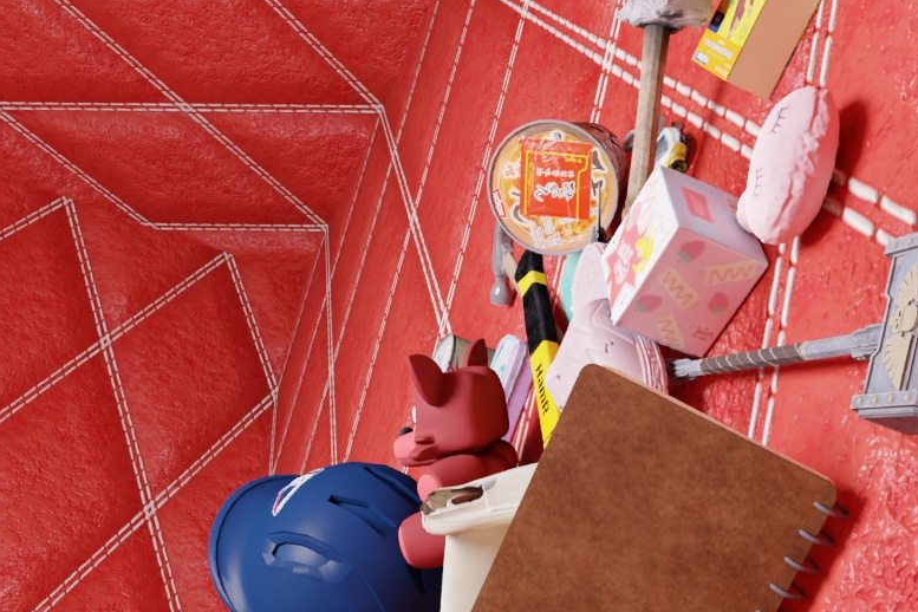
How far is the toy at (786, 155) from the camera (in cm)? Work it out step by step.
Opposite edges: (814, 86), (766, 244)
Actual size ~ 11.3 cm
Size in pixels = sqrt((814 - 766)**2 + (244 - 86)**2) = 165 px
Focal length ~ 1080 px
Depth = focal length * actual size / size in pixels = 1080 * 11.3 / 165 = 74.0 cm
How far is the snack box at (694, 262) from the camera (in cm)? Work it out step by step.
Opposite edges: (726, 191), (641, 334)
Actual size ~ 12.4 cm
Size in pixels = sqrt((726 - 641)**2 + (334 - 191)**2) = 166 px
Depth = focal length * actual size / size in pixels = 1080 * 12.4 / 166 = 80.7 cm
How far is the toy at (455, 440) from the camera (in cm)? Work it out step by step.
Opposite edges: (424, 354), (437, 568)
Actual size ~ 20.2 cm
Size in pixels = sqrt((437 - 424)**2 + (568 - 354)**2) = 214 px
Depth = focal length * actual size / size in pixels = 1080 * 20.2 / 214 = 101.9 cm
